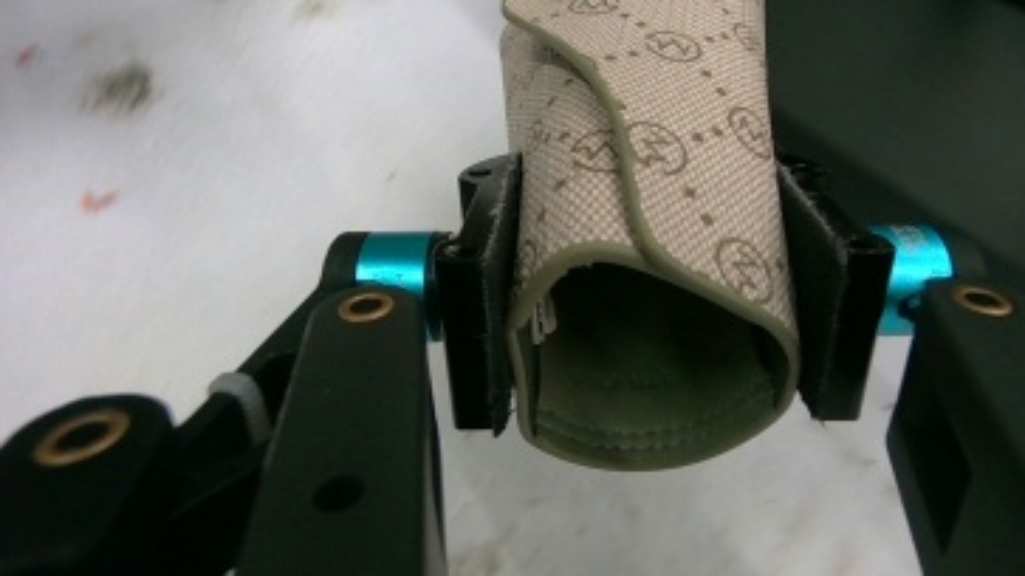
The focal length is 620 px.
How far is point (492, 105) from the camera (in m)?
0.21
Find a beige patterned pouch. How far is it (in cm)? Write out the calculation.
Location: (616, 374)
Endpoints: (520, 206), (773, 181)
Span in pixels = √((773 - 520)² + (206 - 181)²) = 254 px
Actual span ≈ 3.8 cm
Distance from the camera = focal length · actual span / span in pixels = 620 · 3.8 / 254 = 9.3 cm
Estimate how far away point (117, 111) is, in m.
0.22
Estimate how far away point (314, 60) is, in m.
0.23
